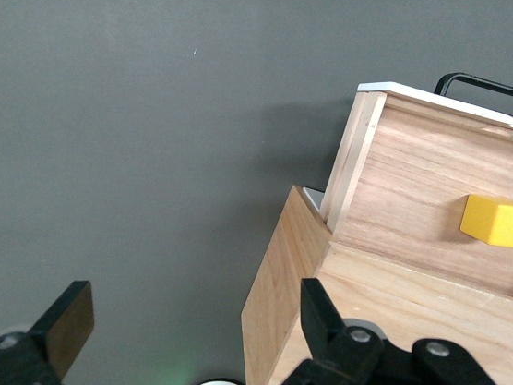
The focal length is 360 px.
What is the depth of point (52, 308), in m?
0.13
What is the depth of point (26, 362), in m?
0.10
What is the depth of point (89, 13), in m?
0.51
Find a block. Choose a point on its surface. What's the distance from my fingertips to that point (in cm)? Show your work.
Where the fingertips would meet: at (198, 302), depth ≈ 16.4 cm
Block: at (487, 221), depth ≈ 42.3 cm
Ahead = object depth - fingertip depth = 42.3 - 16.4 = 25.9 cm
Right of the fingertips ≈ 32.9 cm
Down from the fingertips ≈ 0.2 cm
Distance = √(ahead² + right² + down²) = √(25.9² + 32.9² + 0.2²) = 41.9 cm
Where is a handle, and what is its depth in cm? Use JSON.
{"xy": [464, 78], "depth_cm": 39.5}
